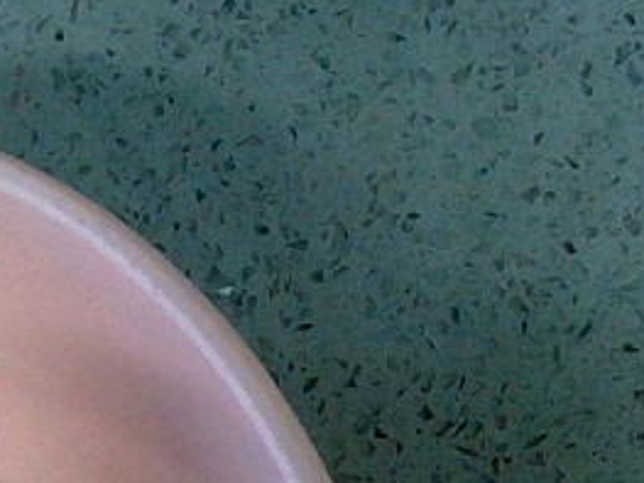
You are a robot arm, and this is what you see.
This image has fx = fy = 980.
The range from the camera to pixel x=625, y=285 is 0.13 meters.
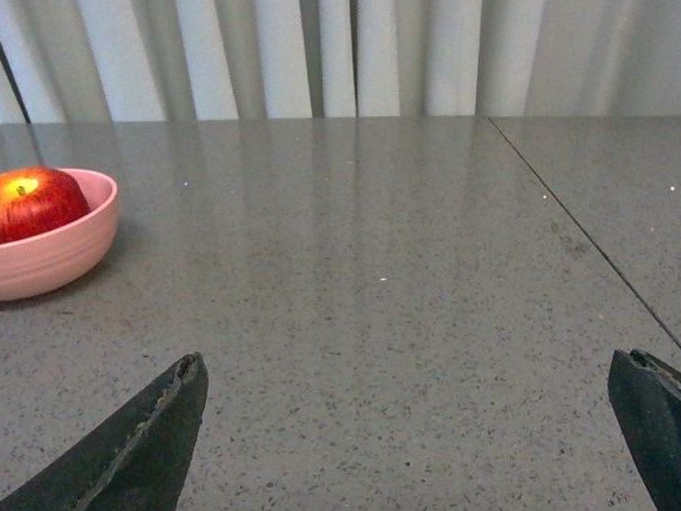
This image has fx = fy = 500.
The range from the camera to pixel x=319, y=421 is 0.24 meters.
